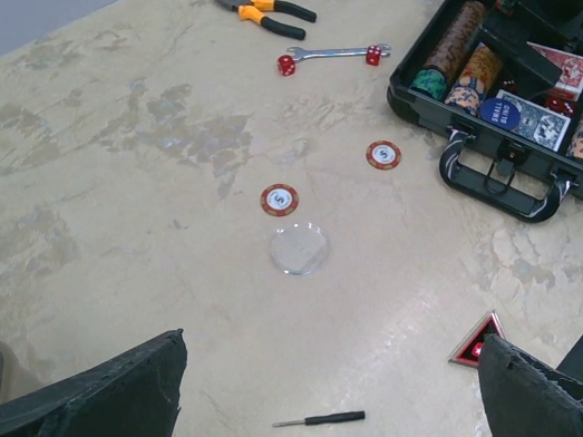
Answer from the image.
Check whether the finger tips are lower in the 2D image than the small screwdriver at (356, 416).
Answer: No.
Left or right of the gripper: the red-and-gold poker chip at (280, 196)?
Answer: Left.
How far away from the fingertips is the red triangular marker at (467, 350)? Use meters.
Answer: About 0.332 meters.
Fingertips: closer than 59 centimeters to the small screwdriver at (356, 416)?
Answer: Yes.
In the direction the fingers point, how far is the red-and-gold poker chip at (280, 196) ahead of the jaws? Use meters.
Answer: About 0.316 meters.
